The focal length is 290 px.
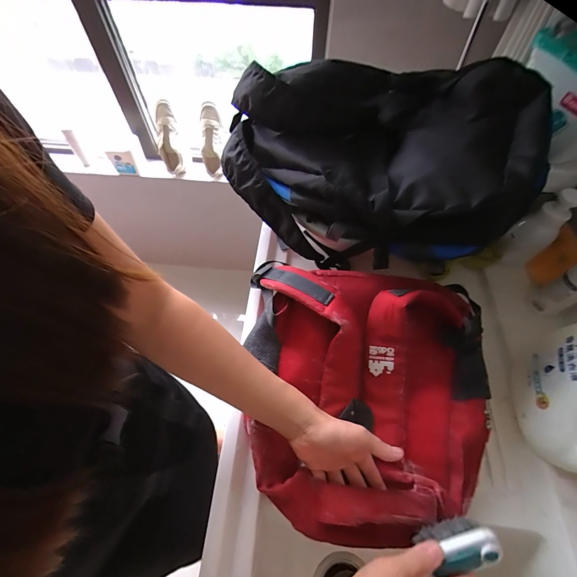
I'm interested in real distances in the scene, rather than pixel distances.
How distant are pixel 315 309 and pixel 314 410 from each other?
0.423ft

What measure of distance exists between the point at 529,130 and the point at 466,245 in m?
0.160

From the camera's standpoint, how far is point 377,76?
21.00 inches

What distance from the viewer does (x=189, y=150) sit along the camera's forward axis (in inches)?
46.99

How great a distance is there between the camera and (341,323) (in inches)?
15.10

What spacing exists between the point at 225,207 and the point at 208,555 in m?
1.141

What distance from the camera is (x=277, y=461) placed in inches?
15.30

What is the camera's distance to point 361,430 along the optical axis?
35.6 cm

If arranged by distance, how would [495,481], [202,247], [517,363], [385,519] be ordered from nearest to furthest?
[385,519] → [495,481] → [517,363] → [202,247]

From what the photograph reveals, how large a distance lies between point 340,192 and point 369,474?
1.240 ft

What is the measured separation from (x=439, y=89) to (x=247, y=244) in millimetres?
1030

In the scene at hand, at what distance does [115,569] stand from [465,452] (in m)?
0.592

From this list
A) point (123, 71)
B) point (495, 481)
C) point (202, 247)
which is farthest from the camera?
point (202, 247)

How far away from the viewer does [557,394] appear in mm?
382

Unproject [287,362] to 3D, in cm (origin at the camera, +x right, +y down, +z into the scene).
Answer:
(-0.2, 10.8, 42.8)

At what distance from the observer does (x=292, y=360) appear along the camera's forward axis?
0.426 metres

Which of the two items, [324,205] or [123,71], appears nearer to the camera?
[324,205]

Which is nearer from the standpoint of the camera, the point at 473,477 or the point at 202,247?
the point at 473,477

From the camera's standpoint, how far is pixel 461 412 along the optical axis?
15.98 inches

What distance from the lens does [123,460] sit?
32.8 cm

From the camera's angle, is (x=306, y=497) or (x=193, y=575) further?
(x=193, y=575)

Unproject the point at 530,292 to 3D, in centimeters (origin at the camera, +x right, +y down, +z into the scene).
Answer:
(46.4, 0.8, 56.0)

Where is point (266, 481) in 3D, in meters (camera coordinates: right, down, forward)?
(-0.028, 0.244, 0.370)
